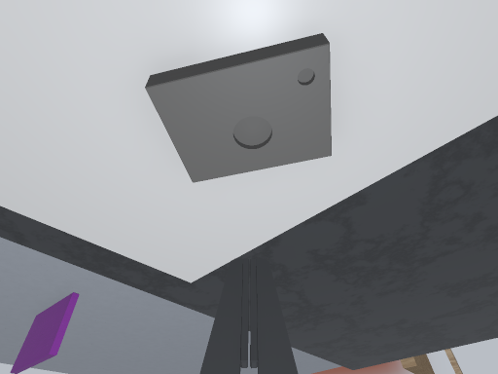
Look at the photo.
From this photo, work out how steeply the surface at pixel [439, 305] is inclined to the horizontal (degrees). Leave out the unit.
0
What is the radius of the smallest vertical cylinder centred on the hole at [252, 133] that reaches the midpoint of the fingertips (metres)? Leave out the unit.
0.009
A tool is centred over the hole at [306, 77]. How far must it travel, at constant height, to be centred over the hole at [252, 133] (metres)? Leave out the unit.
0.048
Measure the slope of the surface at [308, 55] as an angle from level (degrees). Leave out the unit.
1
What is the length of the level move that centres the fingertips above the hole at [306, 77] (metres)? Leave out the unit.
0.049
